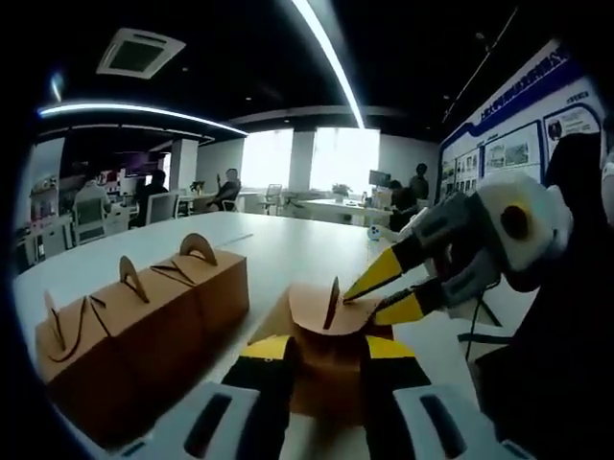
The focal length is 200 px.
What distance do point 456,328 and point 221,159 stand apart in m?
6.185

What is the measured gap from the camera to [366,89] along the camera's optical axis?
2.541 metres

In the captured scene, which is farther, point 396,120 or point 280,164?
point 280,164

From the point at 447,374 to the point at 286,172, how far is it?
5061 millimetres

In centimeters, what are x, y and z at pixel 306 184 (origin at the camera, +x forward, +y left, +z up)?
(467.3, 37.9, 147.4)

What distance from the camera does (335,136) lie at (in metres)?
4.268

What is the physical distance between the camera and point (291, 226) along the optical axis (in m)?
0.873

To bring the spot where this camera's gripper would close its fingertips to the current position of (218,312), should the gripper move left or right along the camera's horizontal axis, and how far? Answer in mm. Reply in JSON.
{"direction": "left", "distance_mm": 115}

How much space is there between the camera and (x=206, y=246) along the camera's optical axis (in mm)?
208

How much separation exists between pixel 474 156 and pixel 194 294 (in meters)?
2.930

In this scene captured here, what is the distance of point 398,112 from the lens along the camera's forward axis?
3109 millimetres

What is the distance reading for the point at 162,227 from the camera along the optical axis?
2.300 ft

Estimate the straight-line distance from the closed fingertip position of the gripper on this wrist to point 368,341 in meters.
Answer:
0.036

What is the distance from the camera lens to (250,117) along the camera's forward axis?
147.50 inches

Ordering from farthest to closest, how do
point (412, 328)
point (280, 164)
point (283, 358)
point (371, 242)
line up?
1. point (280, 164)
2. point (371, 242)
3. point (412, 328)
4. point (283, 358)

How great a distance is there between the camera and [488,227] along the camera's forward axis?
118 mm

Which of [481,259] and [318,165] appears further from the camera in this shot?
[318,165]

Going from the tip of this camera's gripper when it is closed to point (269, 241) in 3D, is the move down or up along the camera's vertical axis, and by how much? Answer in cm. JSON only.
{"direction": "up", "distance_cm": 6.7}

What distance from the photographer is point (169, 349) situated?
12.4 cm

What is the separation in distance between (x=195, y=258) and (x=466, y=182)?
3.078m

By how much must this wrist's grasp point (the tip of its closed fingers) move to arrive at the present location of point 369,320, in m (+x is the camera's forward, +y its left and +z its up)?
(0.011, -0.036, -0.002)

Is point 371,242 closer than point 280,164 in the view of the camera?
Yes

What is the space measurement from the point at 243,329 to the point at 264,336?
14.5 centimetres

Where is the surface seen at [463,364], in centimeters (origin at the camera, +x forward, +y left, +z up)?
(17.6, -17.9, -15.0)

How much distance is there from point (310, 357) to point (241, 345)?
0.142 meters

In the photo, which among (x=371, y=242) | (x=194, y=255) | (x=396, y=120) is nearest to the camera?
(x=194, y=255)

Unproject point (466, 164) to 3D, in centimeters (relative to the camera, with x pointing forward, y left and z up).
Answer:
(213.9, -202.1, 114.9)
